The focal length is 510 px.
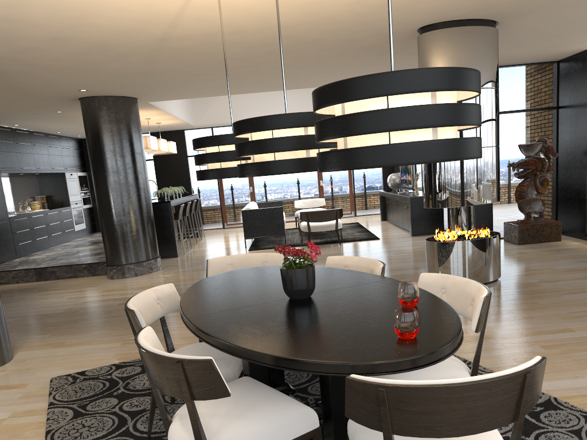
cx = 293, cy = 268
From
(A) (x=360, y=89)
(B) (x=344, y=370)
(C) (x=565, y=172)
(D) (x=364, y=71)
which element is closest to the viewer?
(A) (x=360, y=89)

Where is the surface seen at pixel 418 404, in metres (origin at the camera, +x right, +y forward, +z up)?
(0.36, 1.47, -0.40)

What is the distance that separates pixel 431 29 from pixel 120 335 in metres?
4.34

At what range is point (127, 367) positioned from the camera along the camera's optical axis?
4.00 meters

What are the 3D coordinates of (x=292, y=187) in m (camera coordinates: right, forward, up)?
(-0.03, 15.73, 2.53)

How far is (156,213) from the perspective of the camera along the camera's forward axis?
9.40 m

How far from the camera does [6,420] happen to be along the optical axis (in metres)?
3.30

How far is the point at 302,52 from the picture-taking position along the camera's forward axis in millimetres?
5817

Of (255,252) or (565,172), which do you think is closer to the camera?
(565,172)

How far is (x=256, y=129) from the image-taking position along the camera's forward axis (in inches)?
89.0

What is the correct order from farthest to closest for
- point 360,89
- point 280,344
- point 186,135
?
point 186,135
point 280,344
point 360,89

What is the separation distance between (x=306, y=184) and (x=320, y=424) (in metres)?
13.4

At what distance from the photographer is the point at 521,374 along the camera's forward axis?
1.48 meters

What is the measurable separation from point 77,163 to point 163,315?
11360mm

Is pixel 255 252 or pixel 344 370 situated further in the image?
pixel 255 252

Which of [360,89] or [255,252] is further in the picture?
[255,252]

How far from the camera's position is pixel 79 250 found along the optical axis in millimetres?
10240

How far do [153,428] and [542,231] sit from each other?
22.2 feet

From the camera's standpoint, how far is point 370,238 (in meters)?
9.65

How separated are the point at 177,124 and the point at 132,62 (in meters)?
6.69

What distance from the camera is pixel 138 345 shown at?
80.2 inches

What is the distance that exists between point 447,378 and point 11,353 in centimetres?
388

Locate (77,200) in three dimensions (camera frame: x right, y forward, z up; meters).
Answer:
(-5.46, 12.81, 1.71)
